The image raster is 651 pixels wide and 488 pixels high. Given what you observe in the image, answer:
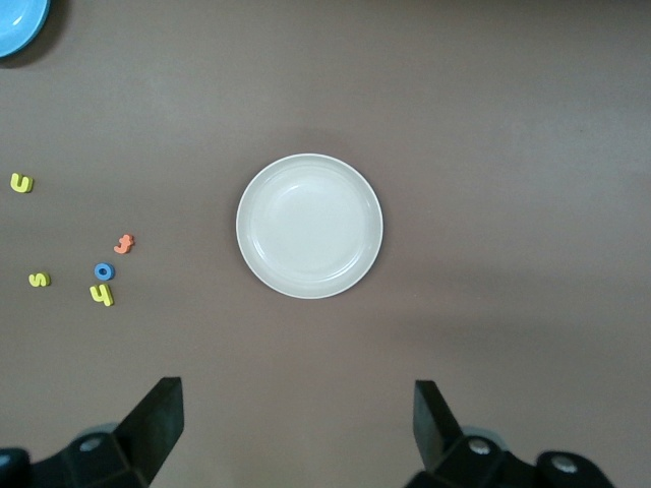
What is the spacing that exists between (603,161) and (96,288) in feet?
2.454

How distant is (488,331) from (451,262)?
4.80 inches

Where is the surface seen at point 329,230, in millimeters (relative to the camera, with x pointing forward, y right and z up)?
(557, 1, 22)

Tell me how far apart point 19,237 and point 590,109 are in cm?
82.8

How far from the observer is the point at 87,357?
0.607m

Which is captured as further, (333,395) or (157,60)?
(333,395)

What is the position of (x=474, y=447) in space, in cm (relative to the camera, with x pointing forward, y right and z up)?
(10.3, 3.9, -5.4)

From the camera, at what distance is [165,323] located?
59.4 centimetres

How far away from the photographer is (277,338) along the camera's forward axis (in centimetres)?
59.4

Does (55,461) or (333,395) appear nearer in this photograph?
(55,461)

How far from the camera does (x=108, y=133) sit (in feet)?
1.791

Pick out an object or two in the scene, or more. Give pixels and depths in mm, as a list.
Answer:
- beige plate (310,227): 556 mm

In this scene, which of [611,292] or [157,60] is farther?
[611,292]

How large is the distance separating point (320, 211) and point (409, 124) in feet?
0.556

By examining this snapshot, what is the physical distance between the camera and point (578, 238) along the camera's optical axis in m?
0.556

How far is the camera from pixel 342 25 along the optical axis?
515 mm

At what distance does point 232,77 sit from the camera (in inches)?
20.84

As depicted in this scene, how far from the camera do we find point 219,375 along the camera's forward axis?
1.991ft
